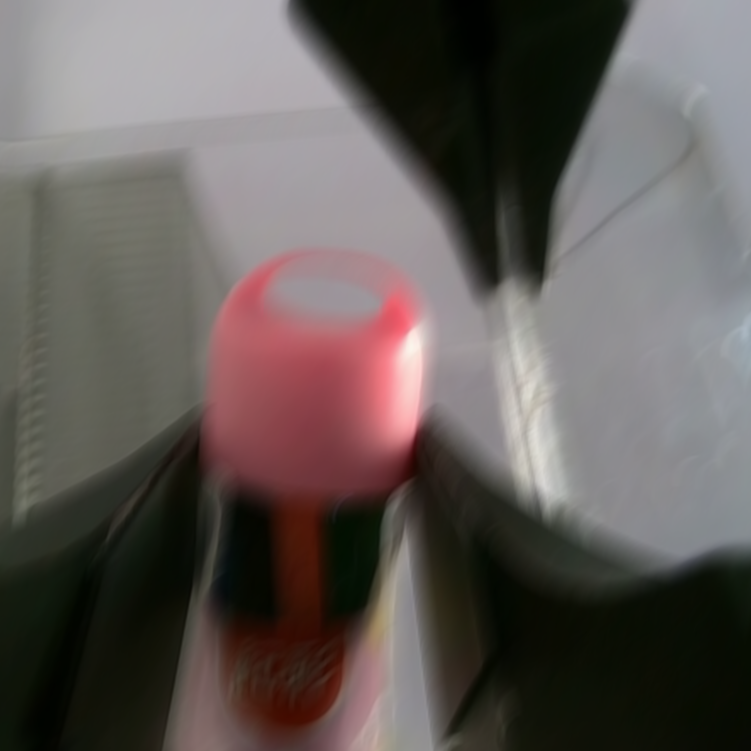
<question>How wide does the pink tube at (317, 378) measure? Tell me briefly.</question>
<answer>Probably around 3.8 centimeters.</answer>
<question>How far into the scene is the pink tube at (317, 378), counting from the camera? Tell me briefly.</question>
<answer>Around 10.8 centimeters.</answer>
